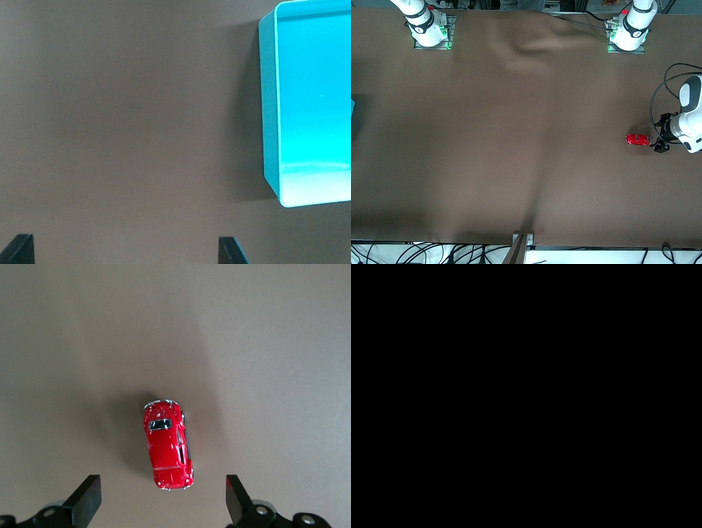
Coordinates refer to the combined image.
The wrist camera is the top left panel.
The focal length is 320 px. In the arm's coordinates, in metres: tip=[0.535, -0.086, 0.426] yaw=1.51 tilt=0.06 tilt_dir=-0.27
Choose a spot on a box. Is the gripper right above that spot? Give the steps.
Box: at (269, 106)
Where the gripper would land: (144, 118)
Offset right in the image ≈ 0.212 m
Offset up in the image ≈ 0.028 m
Image right, in the arm's axes = (cos(yaw), sin(yaw)) = (cos(1.51), sin(1.51)) = (0.061, 0.998)
Image up, in the arm's axes = (-sin(yaw), cos(yaw)) = (-0.998, 0.061)
Move = offset right · image right + offset up · image up = 0.212 · (0.061, 0.998) + 0.028 · (-0.998, 0.061) = (-0.015, 0.213) m
Target = tip + move = (0.535, -0.086) + (-0.015, 0.213) = (0.520, 0.127) m
Distance to move = √((-0.015)² + 0.213²) = 0.214 m
Lined up (within 0.02 m)? 0.214 ≥ 0.02, so no
